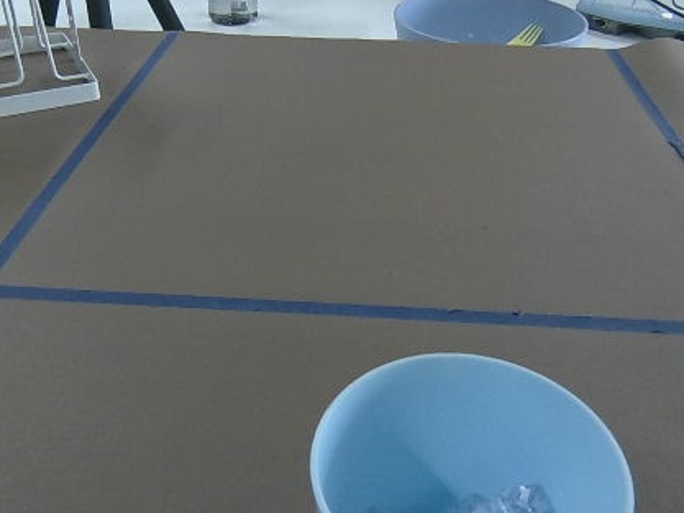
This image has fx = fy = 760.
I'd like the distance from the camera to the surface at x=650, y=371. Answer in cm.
I'd say 33.9 centimetres.
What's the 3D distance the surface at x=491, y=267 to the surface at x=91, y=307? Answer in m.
~0.204 metres
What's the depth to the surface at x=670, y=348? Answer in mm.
Its depth is about 351 millimetres.
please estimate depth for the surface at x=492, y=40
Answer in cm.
Around 85.2 centimetres.
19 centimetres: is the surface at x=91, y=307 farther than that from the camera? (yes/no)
yes
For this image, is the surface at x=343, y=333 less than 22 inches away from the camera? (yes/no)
yes
